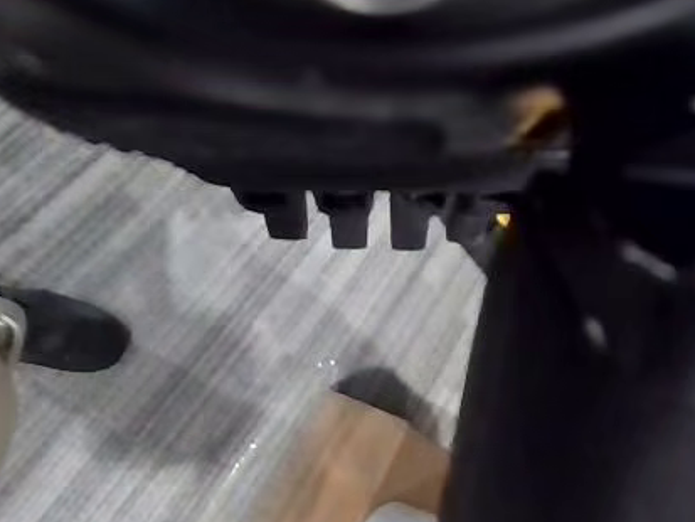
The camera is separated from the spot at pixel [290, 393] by 66.6 cm.
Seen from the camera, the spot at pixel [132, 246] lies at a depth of 58.5 cm.
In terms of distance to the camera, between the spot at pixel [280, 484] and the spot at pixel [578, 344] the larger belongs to the spot at pixel [280, 484].
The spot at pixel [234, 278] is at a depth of 63.0 cm.
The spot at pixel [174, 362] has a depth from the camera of 59.9 cm.
